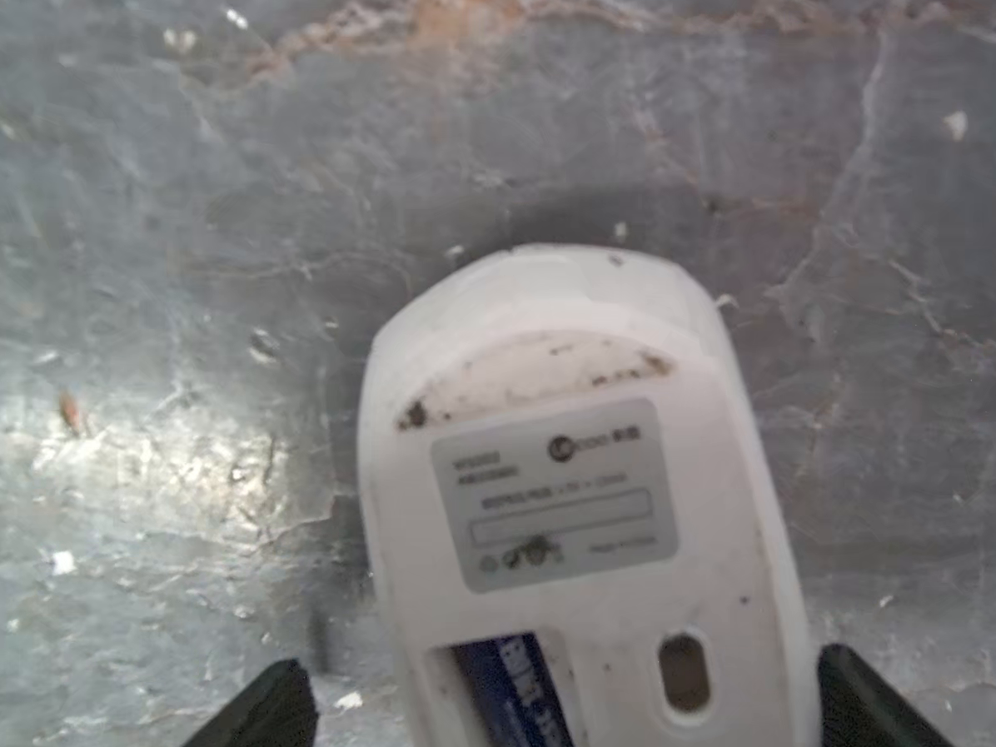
Could you estimate how far the upturned mouse @ 570,465 is from the camera? A rough figure will do.
3 inches.
Gripper-to-upturned mouse @ 570,465 alignment offset, please. A rough figure will do.
Right: 0 inches, up: 2 inches.
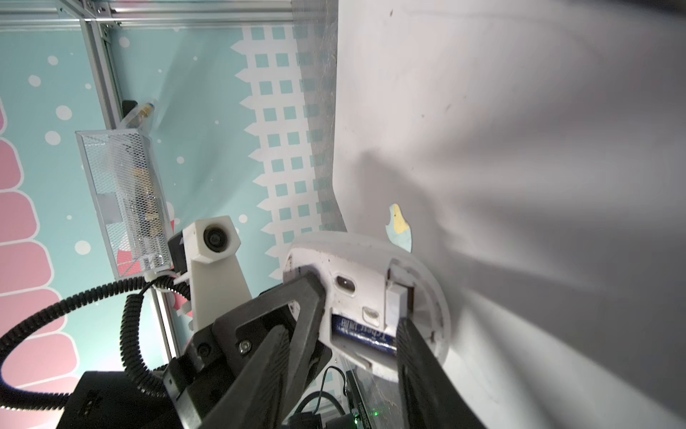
Could you estimate how far the receiver is from the camera? A rough figure will do.
4 inches.
Gripper-to-receiver alignment offset, please. A rough figure will do.
Right: 1 inch, up: 0 inches.
